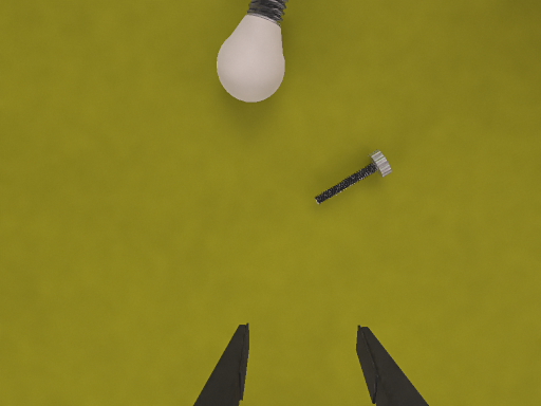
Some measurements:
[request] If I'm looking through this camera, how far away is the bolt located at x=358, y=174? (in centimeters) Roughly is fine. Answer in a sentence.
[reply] The bolt located at x=358, y=174 sits 18 centimeters from the camera.
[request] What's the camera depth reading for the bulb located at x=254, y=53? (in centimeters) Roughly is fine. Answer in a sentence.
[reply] From the lens, the bulb located at x=254, y=53 is about 15 centimeters away.
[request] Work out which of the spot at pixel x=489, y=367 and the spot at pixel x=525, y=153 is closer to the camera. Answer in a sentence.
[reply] Of the spot at pixel x=525, y=153 and the spot at pixel x=489, y=367, the one nearer the lens is the spot at pixel x=525, y=153.
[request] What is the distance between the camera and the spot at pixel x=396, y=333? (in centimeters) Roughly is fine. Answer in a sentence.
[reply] The estimated depth of the spot at pixel x=396, y=333 from the camera is 22 centimeters.
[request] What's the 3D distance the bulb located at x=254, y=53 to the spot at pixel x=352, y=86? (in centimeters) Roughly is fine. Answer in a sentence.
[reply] Measured in 3D, the distance from the bulb located at x=254, y=53 to the spot at pixel x=352, y=86 is 6 centimeters.
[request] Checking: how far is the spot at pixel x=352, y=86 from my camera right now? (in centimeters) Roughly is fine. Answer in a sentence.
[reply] Along the camera's viewing axis, the spot at pixel x=352, y=86 is 18 centimeters out.
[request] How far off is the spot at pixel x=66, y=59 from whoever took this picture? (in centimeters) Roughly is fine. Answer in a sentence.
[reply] The range from the camera to the spot at pixel x=66, y=59 is 18 centimeters.
